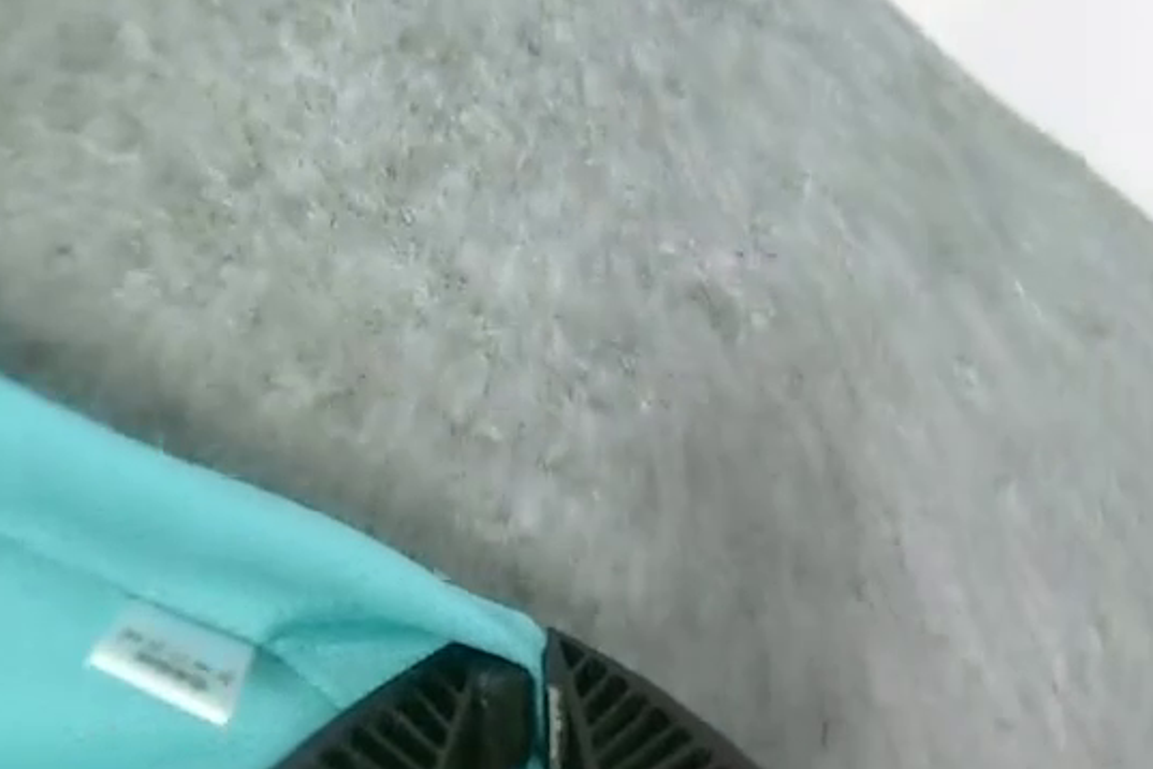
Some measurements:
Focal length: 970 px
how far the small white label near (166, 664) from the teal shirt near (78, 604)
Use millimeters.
It comes to 13 mm.
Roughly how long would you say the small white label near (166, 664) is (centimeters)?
Roughly 1.7 cm at its longest.
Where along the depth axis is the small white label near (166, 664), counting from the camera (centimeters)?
I'd say 12.0 cm.
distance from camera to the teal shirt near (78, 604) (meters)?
0.118 m, roughly.
